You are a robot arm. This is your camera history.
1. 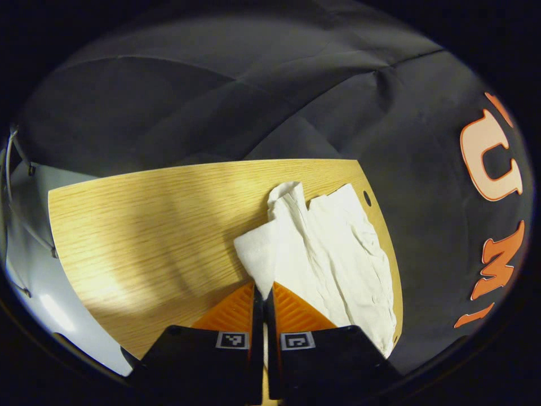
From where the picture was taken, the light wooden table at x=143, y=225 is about 109mm away.
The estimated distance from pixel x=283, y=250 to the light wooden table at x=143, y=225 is 130mm.
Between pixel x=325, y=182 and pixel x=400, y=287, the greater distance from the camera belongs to pixel x=400, y=287.
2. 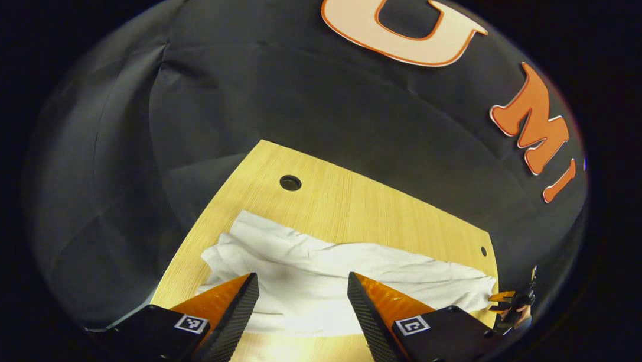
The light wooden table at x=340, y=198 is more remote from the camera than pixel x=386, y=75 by 202mm.
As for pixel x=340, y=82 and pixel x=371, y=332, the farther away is pixel x=340, y=82.
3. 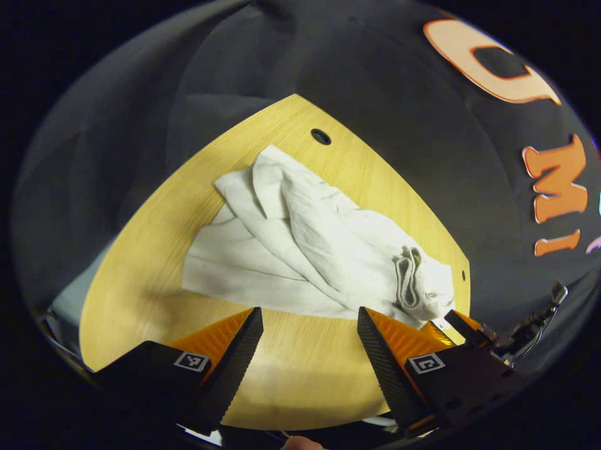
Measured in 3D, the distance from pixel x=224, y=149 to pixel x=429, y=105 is 434mm.
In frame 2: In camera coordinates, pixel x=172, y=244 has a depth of 560mm.
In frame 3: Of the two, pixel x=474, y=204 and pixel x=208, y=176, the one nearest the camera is pixel x=208, y=176.
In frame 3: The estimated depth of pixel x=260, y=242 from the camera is 231mm.
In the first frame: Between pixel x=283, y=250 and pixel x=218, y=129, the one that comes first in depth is pixel x=283, y=250.
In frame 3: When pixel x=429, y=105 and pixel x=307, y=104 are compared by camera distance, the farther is pixel x=307, y=104.
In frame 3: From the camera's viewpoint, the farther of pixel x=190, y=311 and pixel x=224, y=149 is pixel x=224, y=149.
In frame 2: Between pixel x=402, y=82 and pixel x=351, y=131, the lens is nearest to pixel x=402, y=82.
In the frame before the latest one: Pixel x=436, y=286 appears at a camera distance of 370mm.
